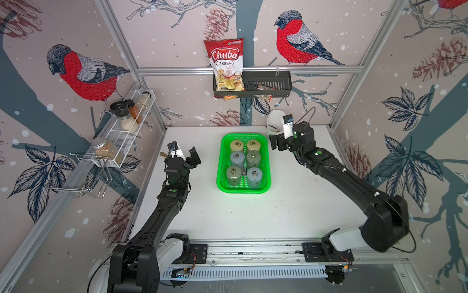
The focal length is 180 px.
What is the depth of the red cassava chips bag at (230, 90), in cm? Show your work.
Edge pixels: (216, 90), (244, 89)
Real span ≈ 14.1 cm
Span in the image = √((244 - 216)² + (90 - 89)²) = 28 px
Distance = focal length × real span / span in the image = 180 × 14.1 / 28 = 90.6 cm
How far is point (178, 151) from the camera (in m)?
0.698
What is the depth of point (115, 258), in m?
0.396
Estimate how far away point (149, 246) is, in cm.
42.1
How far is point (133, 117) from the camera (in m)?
0.763
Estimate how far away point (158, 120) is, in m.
1.195
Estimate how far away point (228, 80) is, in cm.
87.0
